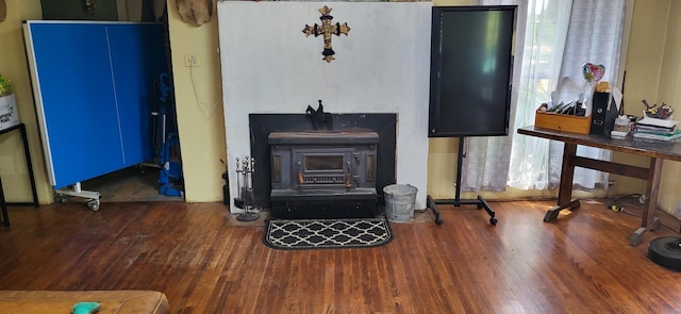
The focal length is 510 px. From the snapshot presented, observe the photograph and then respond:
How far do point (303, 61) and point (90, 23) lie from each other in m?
1.72

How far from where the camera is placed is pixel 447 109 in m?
3.60

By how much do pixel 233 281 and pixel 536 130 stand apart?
7.65 ft

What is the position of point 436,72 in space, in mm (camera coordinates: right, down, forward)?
(667, -583, 3506)

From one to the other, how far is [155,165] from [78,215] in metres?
1.05

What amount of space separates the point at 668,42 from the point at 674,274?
1.90 m

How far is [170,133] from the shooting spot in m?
4.45

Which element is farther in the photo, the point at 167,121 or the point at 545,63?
the point at 167,121

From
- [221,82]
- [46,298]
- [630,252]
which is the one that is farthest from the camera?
[221,82]

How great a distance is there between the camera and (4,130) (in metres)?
3.66

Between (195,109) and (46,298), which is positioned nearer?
(46,298)

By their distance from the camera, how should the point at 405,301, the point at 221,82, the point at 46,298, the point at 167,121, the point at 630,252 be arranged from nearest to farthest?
1. the point at 46,298
2. the point at 405,301
3. the point at 630,252
4. the point at 221,82
5. the point at 167,121

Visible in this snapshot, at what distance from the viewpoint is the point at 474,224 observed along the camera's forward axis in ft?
12.2

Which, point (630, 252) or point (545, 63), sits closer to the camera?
point (630, 252)

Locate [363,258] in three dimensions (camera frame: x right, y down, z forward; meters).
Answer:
(0.14, 0.63, 3.17)

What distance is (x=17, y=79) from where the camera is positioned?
12.7ft

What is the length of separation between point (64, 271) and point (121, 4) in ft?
9.81

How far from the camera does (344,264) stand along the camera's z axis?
3086mm

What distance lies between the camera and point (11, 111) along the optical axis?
3779 millimetres

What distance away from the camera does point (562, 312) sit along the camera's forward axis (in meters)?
2.58

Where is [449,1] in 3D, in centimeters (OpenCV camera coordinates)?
(82, -117, 380)

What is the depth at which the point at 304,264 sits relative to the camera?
10.1 feet

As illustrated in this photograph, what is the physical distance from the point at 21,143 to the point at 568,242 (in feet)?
13.6
